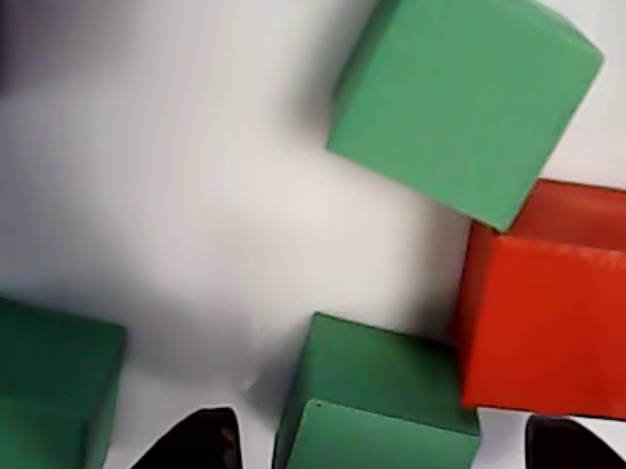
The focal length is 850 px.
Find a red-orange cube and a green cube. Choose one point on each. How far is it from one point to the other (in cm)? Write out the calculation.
Red-orange cube: pixel (565, 297), depth ≈ 9.2 cm
Green cube: pixel (376, 439), depth ≈ 9.5 cm
Difference in the image plane ≈ 2.7 cm
Depth difference = 9.5 − 9.2 = 0.3 cm
Distance = √(difference in the image plane² + depth difference²) = √(2.7² + 0.3²) = 2.7 cm
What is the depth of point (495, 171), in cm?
8.6
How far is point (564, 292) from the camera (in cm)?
9.2
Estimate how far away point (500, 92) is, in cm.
8.2
